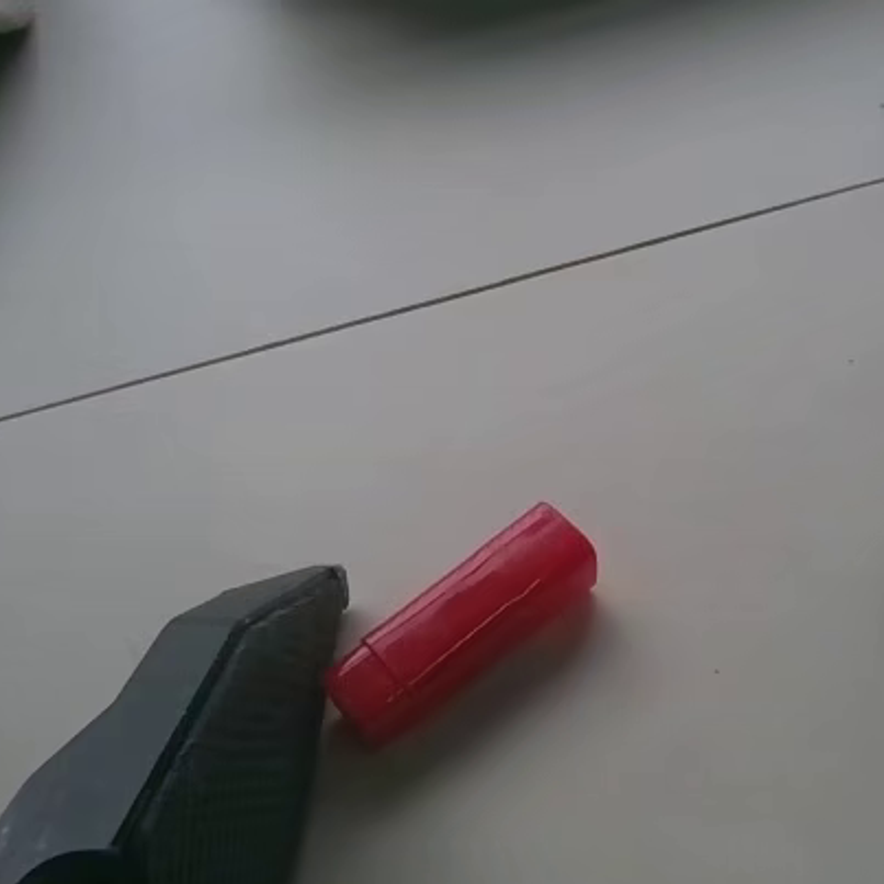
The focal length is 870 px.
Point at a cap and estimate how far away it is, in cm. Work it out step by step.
Pixel: (466, 619)
Edges: (347, 719), (586, 536)
Size in the image = sqrt((586 - 347)^2 + (719 - 536)^2) = 301 px
Physical size: about 3.3 cm
Distance = focal length * physical size / size in the image = 870 * 3.3 / 301 = 9.5 cm
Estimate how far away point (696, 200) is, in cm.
14.6
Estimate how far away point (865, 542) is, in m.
0.108
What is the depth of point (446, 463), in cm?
11.7
